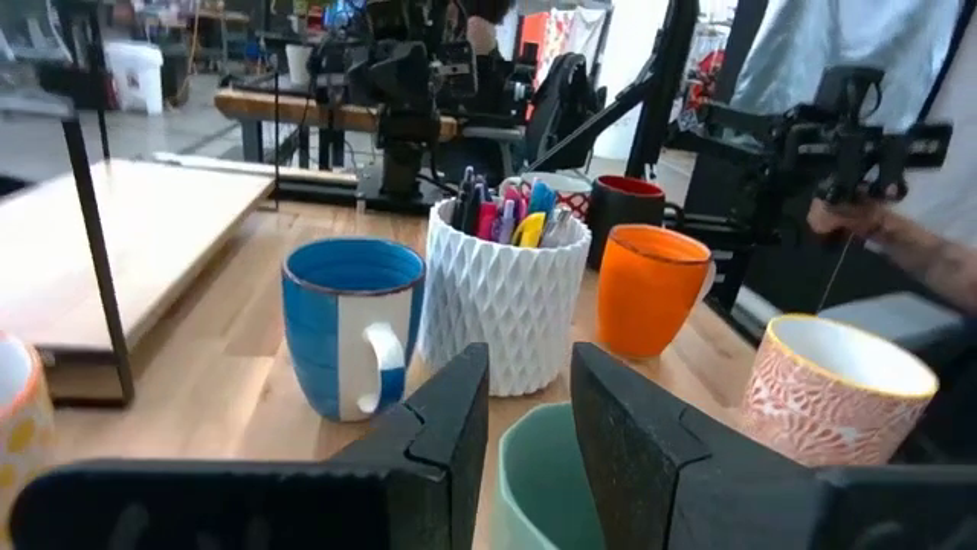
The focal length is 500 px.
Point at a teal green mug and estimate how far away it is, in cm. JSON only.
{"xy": [544, 514], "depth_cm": 20.7}
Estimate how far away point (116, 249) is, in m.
0.399
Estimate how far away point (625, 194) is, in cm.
57.5
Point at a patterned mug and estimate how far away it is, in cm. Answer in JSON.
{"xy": [840, 388], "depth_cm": 25.8}
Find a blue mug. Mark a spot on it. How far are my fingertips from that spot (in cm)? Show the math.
Where the fingertips would meet: pixel (537, 365), depth ≈ 11.0 cm
Blue mug: pixel (351, 277), depth ≈ 34.6 cm
Forward = object depth - fingertip depth = 34.6 - 11.0 = 23.6 cm
Right of the fingertips ≈ -10.8 cm
Down from the fingertips ≈ -2.0 cm
Distance = √(forward² + right² + down²) = √(23.6² + (-10.8)² + (-2.0)²) = 26.0 cm
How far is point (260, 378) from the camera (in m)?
0.352
